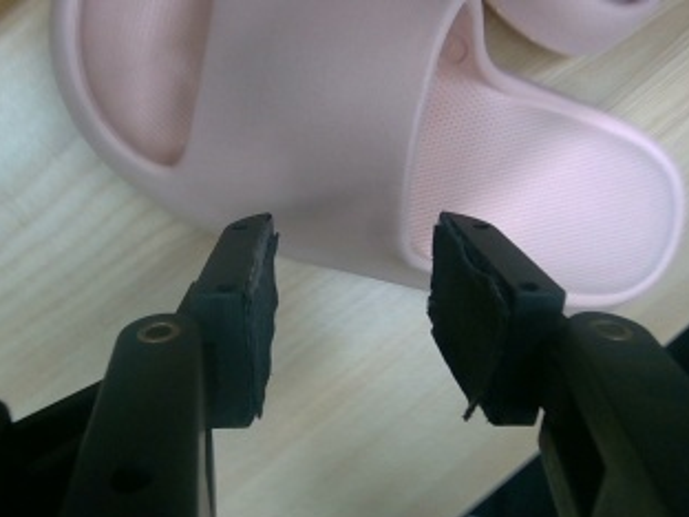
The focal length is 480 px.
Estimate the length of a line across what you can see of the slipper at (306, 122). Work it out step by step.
Physical size ≈ 27.0 cm
Endpoints: (60, 85), (678, 179)
Size in the image = √((678 − 60)² + (179 − 85)²) = 625 px
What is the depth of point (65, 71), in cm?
16.7
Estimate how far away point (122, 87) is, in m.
0.172
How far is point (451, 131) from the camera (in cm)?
20.5
